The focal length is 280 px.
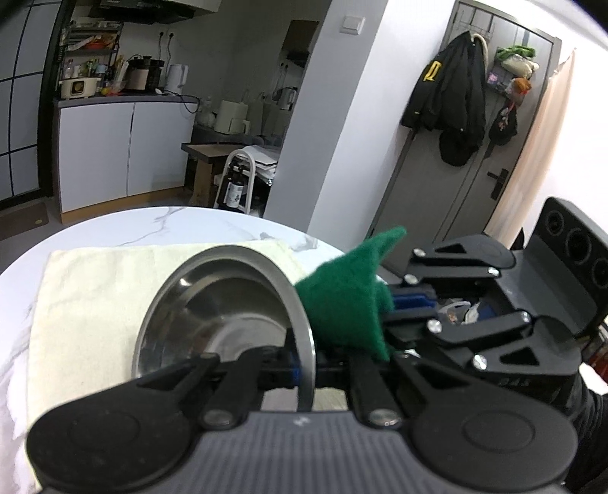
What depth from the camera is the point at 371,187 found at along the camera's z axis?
1330 millimetres

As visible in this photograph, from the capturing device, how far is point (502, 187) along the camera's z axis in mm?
1133

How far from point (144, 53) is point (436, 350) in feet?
6.571

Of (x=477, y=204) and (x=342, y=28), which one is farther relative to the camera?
(x=477, y=204)

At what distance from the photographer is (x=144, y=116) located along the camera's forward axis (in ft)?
3.933

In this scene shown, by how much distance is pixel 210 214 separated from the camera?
0.361m

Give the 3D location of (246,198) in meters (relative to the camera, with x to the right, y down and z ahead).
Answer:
(-0.215, -0.284, 1.075)

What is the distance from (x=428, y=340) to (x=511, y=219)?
122.2 cm

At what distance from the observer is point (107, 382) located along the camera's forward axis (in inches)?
5.44

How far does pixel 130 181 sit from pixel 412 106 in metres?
1.564

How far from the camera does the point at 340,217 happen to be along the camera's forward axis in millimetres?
1246

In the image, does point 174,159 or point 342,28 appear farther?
point 174,159

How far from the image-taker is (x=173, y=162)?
152.9cm

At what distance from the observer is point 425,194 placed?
142.0cm

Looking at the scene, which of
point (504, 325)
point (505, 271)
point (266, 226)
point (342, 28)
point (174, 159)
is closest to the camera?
point (504, 325)

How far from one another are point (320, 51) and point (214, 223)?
87.2 centimetres

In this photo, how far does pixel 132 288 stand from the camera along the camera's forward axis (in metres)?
0.211

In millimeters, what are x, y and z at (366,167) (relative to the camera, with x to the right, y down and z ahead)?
(285, -453, 1165)

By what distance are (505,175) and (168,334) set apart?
1.557 metres

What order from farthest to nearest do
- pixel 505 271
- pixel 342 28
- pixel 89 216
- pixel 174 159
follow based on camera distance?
1. pixel 174 159
2. pixel 89 216
3. pixel 342 28
4. pixel 505 271

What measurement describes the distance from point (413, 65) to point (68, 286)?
1386mm

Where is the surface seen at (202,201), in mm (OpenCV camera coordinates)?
(-494, -346, 1325)

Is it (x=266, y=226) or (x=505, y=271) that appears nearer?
(x=505, y=271)
